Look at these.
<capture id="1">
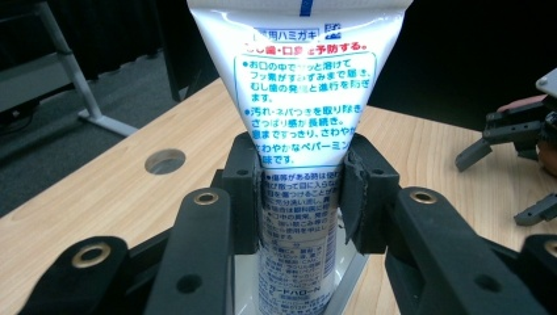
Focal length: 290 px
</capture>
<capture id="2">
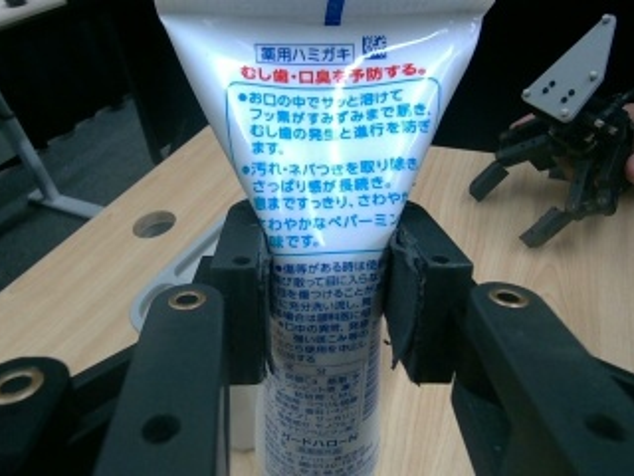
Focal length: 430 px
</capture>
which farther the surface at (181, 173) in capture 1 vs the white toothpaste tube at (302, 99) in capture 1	surface at (181, 173) in capture 1
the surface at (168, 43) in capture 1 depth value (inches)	46.3
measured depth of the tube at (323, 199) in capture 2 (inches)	3.6
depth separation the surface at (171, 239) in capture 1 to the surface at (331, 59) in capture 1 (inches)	1.0
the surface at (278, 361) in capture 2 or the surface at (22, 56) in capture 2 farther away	surface at (22, 56) in capture 2
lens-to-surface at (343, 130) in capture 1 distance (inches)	3.6
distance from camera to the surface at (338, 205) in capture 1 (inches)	4.1
